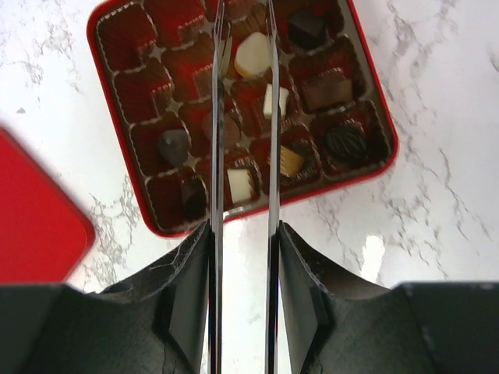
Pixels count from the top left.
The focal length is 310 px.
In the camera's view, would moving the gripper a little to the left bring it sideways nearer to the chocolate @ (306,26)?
no

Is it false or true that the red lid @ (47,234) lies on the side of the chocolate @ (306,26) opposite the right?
true

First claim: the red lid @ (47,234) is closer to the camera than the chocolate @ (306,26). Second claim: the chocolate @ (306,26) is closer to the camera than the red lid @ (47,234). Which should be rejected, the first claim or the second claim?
the first claim

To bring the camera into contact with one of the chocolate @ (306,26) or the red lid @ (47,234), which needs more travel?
the red lid

